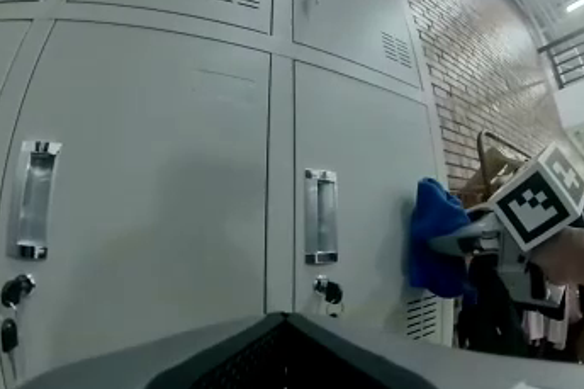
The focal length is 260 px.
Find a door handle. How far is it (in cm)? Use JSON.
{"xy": [321, 216], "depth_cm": 28.7}
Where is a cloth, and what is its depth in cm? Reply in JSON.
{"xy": [426, 214], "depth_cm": 31.2}
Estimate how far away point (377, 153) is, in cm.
34.0
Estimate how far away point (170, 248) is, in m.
0.22
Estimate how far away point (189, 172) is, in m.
0.24
